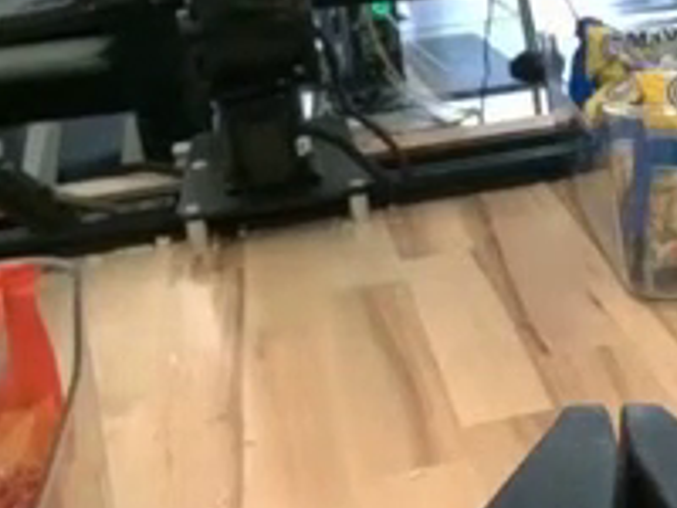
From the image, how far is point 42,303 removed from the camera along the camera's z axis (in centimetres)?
41.1

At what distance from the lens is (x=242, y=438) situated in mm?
497

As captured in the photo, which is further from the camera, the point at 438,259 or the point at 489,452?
the point at 438,259

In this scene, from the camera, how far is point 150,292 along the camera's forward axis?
67.9 cm

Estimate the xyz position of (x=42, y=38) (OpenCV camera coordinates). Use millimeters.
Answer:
(-306, -227, 1226)

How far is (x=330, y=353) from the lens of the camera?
56.0 centimetres

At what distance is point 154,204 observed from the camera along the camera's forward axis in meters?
0.792

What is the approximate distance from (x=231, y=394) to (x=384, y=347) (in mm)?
79

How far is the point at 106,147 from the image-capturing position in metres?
1.179

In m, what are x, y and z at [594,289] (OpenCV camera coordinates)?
(0.141, 0.020, 0.588)

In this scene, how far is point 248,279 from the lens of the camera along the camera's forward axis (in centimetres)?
68.0

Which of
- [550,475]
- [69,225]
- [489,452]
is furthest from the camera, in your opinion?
[69,225]

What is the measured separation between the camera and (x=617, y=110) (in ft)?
1.973

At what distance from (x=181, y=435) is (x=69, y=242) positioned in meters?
0.290

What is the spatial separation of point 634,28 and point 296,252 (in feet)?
0.872

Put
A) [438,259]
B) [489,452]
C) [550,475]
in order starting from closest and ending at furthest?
[550,475], [489,452], [438,259]

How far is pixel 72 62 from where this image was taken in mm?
1141

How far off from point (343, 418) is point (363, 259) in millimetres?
199

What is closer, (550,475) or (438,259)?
(550,475)

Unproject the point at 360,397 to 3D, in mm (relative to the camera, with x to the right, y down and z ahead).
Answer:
(12, 67, 512)

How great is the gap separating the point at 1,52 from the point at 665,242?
852 mm

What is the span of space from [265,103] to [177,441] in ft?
1.025

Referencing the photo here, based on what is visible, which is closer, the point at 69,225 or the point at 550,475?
the point at 550,475
